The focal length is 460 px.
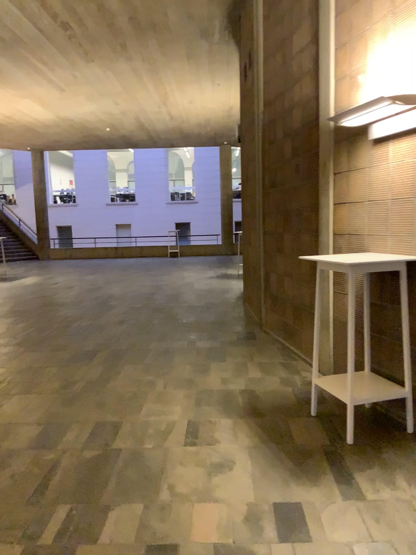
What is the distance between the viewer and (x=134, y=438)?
3088 mm

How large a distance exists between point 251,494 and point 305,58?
3.80 metres

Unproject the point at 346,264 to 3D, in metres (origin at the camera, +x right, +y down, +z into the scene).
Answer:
(0.90, -0.04, 2.97)

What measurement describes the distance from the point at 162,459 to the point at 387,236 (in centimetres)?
215

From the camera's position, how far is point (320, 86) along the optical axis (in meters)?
3.99

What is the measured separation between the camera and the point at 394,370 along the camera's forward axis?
10.9ft

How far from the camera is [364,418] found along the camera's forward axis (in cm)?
332

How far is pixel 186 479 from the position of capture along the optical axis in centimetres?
259

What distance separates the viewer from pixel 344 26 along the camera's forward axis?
12.1 ft

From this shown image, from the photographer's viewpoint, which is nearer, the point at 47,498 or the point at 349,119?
the point at 47,498

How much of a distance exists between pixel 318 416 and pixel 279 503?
3.58 ft

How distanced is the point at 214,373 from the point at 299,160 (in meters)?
2.26

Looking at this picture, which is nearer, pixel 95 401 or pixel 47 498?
pixel 47 498

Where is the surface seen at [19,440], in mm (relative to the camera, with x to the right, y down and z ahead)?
(-1261, 1133, 3098)

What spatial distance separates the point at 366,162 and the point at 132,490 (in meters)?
2.75

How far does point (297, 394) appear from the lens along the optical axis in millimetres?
3799

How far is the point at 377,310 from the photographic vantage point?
3.44 meters

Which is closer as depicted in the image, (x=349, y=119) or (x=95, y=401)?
(x=349, y=119)

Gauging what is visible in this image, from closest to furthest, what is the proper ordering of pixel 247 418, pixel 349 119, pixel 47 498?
pixel 47 498
pixel 349 119
pixel 247 418

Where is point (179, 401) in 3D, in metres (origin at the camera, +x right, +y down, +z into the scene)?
(-0.22, 1.04, 3.71)

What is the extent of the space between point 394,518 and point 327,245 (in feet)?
7.61

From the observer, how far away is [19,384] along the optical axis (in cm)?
417

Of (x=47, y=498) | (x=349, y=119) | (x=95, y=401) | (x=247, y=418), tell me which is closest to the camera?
(x=47, y=498)
